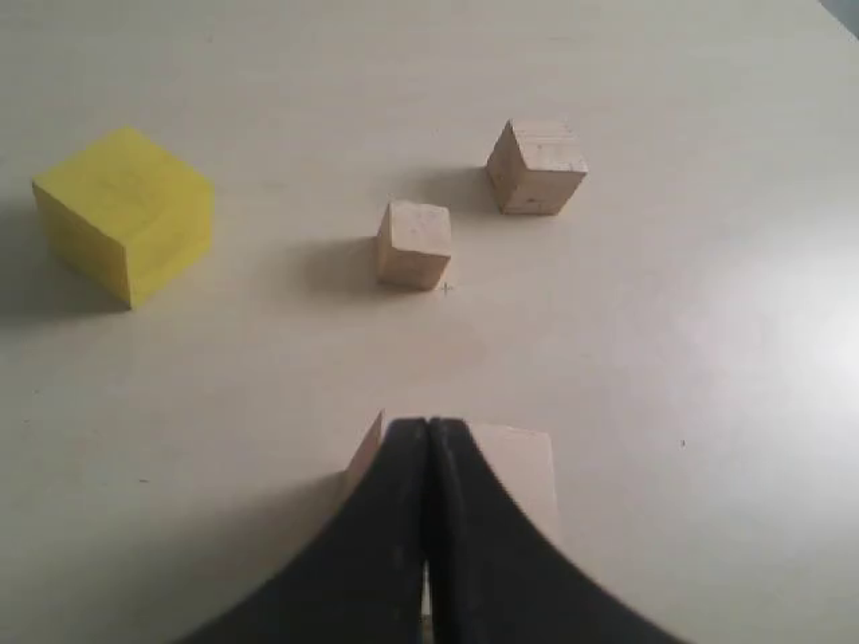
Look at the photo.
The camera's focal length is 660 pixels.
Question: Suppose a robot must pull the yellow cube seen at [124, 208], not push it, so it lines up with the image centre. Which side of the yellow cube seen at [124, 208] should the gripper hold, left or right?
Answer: Right.

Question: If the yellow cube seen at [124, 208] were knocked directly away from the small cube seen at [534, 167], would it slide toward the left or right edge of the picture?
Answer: Left.

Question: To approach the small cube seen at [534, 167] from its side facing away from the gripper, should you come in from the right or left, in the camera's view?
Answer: Right.

